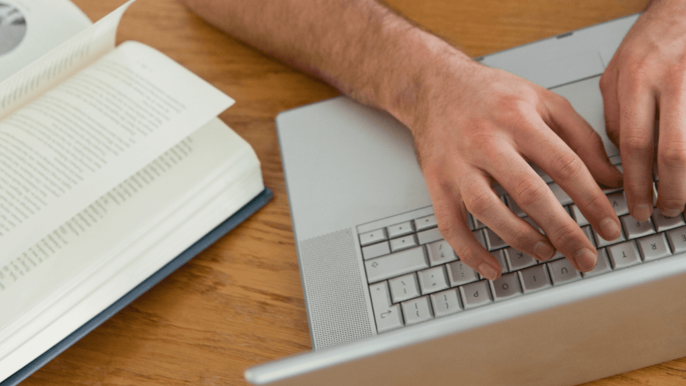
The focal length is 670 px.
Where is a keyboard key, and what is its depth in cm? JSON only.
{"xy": [395, 264], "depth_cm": 44.1}
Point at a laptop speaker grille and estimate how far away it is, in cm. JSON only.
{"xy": [334, 289], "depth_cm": 44.8}
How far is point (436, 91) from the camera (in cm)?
50.0
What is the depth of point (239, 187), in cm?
49.8
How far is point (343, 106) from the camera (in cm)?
53.1
